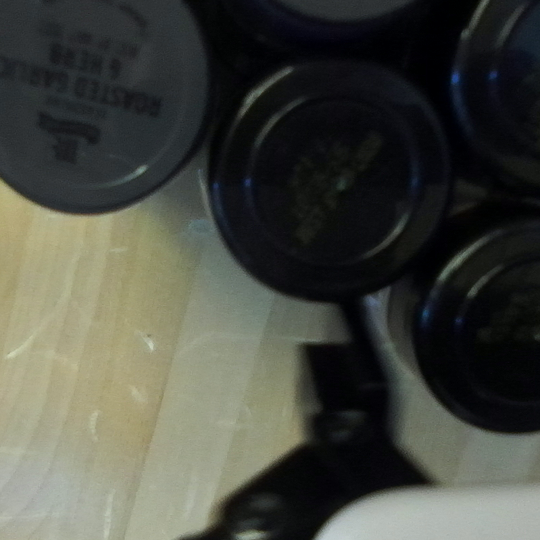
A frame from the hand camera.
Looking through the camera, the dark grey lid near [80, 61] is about 11.3 centimeters away.
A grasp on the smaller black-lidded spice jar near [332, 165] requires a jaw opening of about 4.3 centimeters.
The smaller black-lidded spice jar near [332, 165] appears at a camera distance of 12.4 centimeters.
